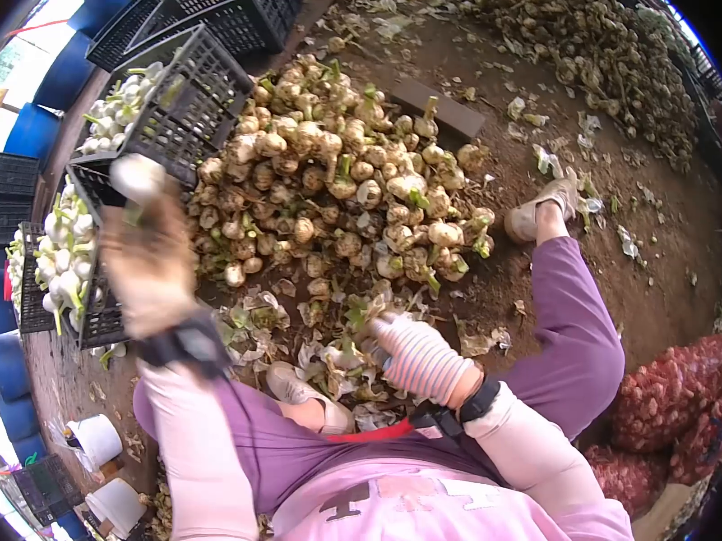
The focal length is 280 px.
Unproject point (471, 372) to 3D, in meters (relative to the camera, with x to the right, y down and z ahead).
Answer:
(0.119, 0.106, 0.264)

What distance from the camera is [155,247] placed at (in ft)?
0.709

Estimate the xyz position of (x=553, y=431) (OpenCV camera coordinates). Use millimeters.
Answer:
(216, 174, 212)

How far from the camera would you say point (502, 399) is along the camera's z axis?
24.1cm

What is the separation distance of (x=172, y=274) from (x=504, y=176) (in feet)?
2.130

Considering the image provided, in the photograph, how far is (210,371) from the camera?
0.205 meters

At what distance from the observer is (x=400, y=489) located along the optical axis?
20.6 cm

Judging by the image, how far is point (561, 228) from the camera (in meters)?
0.428

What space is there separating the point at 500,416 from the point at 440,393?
0.235ft

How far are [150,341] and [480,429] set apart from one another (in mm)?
329

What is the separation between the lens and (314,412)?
1.608 ft

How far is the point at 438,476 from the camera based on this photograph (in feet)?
0.784

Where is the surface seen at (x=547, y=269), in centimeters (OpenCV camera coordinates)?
(31.2, -0.5, 38.7)

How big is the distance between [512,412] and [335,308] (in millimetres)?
431

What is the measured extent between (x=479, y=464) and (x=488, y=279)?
39.4 cm

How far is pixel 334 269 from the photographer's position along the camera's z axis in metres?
0.580

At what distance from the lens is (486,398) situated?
0.239 meters

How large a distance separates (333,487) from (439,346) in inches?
8.05
